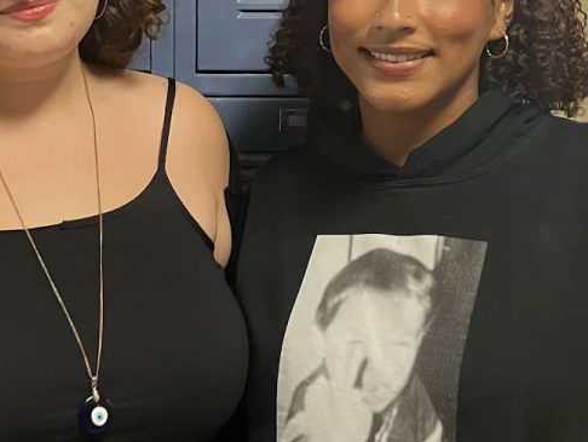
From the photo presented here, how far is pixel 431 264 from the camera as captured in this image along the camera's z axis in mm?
1164

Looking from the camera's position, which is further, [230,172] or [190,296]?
[230,172]

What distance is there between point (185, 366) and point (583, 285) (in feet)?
1.48

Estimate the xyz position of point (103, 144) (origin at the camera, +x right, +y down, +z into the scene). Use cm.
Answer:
(-25, -10, 128)

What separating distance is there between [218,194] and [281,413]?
0.32 m

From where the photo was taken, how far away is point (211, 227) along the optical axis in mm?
1326

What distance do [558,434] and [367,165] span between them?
0.37 metres

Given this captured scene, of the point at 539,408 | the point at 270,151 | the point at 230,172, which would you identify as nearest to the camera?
the point at 539,408

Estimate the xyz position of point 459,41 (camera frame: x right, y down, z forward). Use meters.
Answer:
(0.19, -0.21, 1.16)

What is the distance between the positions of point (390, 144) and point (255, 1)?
1.83ft

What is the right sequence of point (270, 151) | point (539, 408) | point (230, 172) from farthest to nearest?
point (270, 151) > point (230, 172) > point (539, 408)

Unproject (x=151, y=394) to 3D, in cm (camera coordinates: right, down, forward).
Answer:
(-16, 20, 115)

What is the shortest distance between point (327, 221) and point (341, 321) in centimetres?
13

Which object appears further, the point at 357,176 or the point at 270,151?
the point at 270,151

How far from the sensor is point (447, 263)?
1160mm

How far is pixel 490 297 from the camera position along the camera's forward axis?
1.14 metres

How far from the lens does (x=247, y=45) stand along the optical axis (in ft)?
5.54

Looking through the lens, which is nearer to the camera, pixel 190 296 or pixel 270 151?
pixel 190 296

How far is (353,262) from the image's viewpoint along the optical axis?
1.20 m

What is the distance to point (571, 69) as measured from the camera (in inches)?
50.1

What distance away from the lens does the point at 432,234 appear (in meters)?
1.17

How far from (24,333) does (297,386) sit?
33 cm

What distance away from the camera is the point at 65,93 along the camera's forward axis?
1.29 meters
